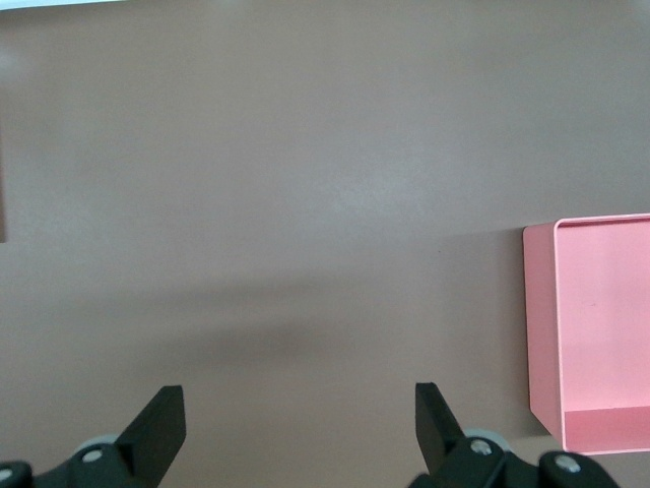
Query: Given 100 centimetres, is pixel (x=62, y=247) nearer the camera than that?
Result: Yep
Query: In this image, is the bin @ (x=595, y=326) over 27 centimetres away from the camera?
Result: Yep
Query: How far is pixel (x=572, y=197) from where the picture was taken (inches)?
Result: 23.8
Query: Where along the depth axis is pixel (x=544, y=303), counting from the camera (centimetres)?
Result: 55.0
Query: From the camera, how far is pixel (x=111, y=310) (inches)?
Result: 23.9
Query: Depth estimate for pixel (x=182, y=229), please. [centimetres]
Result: 60.1
